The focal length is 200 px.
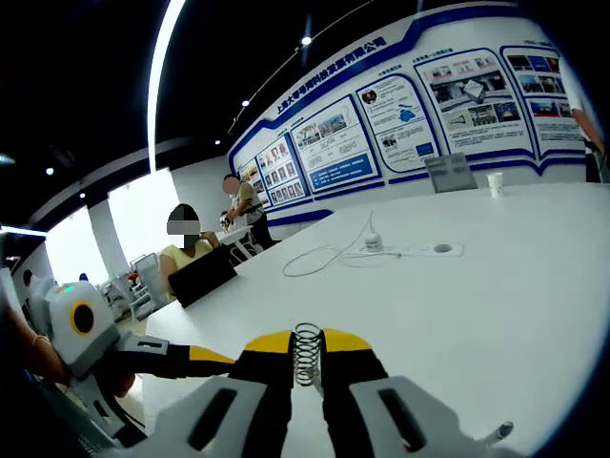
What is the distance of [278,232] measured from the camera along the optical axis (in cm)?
426.8

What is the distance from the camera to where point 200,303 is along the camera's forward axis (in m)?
0.511

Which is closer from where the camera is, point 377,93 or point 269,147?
point 377,93

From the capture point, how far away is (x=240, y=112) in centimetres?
299.9

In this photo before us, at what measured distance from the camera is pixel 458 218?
45.1 cm

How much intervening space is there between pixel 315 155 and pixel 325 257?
244.6 centimetres

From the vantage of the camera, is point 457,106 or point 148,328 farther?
point 457,106

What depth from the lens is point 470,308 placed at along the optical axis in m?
0.184

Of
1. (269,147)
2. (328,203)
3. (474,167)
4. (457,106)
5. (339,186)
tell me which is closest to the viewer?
(457,106)

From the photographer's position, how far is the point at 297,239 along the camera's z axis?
0.865 meters

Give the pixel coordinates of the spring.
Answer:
(306, 353)

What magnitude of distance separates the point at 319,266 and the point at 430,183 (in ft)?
6.163

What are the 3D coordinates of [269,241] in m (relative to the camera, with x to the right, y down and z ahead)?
(-0.515, 0.077, 2.599)

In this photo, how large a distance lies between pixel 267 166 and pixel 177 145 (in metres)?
2.142

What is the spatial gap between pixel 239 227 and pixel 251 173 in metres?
2.048

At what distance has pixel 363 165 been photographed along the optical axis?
7.372 ft

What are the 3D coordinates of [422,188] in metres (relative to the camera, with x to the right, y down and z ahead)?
(1.221, -0.509, 1.855)

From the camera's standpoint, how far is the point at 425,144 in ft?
5.279
